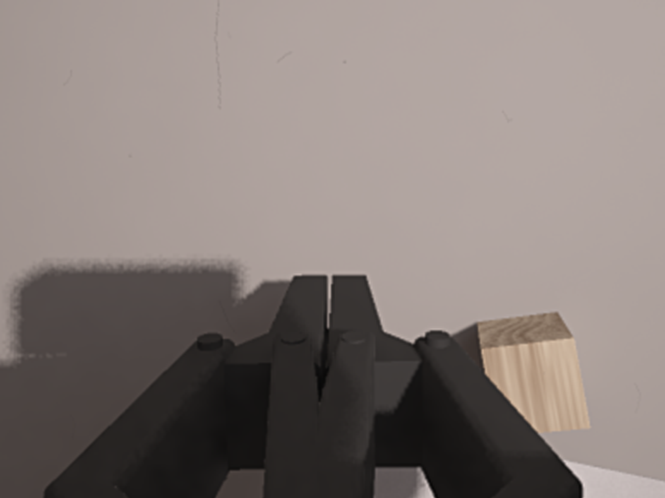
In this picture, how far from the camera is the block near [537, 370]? 6.4 inches
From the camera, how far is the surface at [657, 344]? 7.0 inches
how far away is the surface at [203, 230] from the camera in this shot 7.9 inches
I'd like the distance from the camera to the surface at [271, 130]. 7.5 inches
